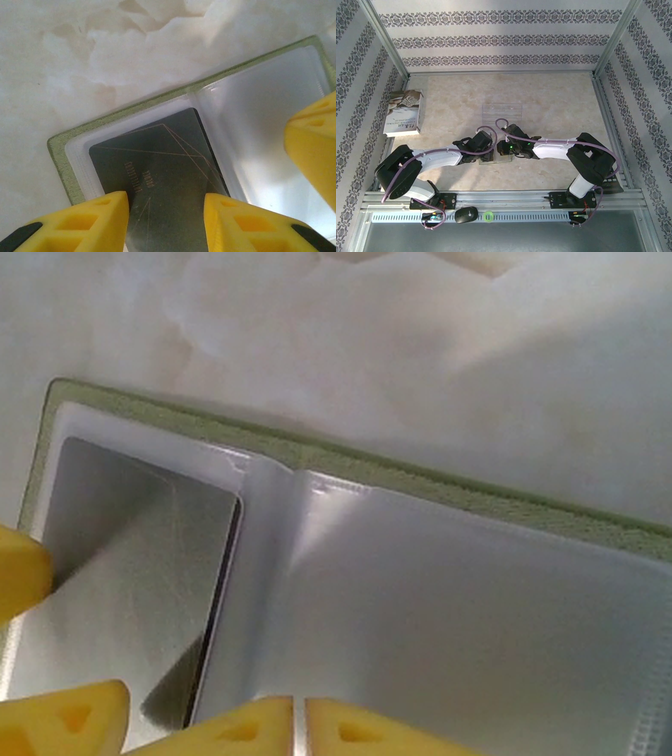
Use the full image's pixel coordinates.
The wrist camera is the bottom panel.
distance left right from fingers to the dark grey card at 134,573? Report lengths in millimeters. Left: 36 millimeters.
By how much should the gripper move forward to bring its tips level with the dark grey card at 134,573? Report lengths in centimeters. 5.4 centimeters.
